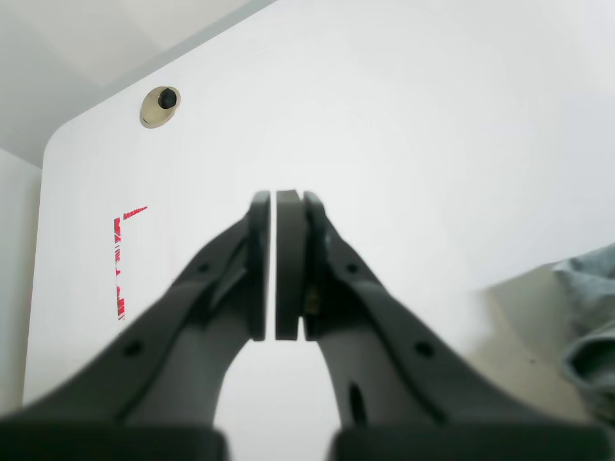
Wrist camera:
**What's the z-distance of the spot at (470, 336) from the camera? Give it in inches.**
Its depth is about 10.1 inches.

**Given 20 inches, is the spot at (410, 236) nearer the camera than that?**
yes

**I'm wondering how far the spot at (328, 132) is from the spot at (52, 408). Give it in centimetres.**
approx 33.2 centimetres

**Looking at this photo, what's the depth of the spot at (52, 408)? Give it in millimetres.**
It's about 48 millimetres away.

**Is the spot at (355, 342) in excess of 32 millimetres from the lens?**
yes

